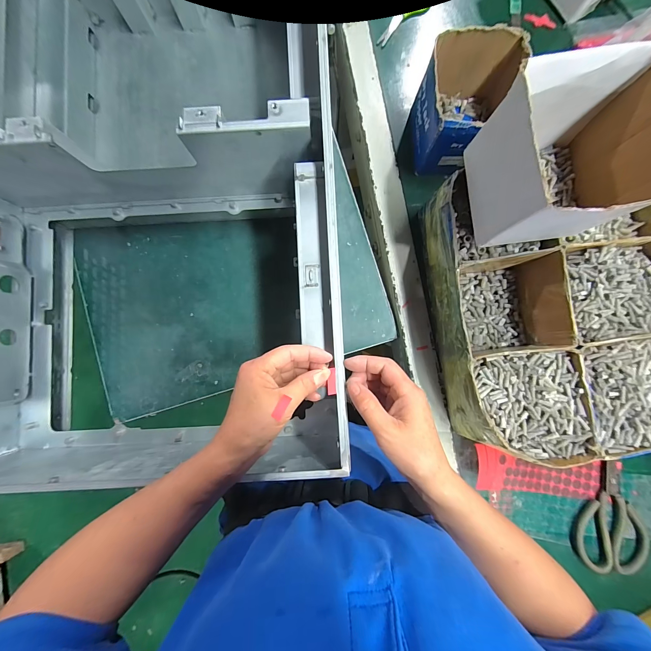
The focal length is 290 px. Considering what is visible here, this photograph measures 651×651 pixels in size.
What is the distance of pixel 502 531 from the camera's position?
249 millimetres

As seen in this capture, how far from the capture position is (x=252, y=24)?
53.3cm

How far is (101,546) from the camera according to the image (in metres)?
0.208

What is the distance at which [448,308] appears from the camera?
1.317ft

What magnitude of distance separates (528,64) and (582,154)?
157 mm

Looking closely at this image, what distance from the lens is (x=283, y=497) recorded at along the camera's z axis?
31.4 centimetres

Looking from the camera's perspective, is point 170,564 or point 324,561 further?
point 170,564

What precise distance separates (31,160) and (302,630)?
508 millimetres

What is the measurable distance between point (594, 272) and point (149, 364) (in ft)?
2.178

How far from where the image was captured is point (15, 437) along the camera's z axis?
1.348ft

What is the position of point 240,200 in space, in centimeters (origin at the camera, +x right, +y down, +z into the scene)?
(-12.7, -18.5, 43.5)

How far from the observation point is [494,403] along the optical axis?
36.3 centimetres

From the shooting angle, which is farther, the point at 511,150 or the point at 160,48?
the point at 160,48

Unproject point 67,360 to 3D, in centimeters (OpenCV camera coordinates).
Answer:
(-43.4, 6.0, 49.4)

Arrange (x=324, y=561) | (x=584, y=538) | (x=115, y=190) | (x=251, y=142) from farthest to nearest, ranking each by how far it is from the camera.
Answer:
(x=584, y=538)
(x=115, y=190)
(x=251, y=142)
(x=324, y=561)

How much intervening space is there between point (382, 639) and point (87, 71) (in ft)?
2.797

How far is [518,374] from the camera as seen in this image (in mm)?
365

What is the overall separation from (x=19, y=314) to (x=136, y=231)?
20.6 centimetres

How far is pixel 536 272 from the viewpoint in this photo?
16.38 inches

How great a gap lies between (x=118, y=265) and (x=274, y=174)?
0.335 metres

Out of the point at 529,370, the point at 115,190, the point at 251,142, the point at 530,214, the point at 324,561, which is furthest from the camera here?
the point at 115,190

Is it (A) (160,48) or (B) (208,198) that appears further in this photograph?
(A) (160,48)

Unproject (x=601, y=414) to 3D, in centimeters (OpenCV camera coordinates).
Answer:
(33.8, 10.9, 35.8)
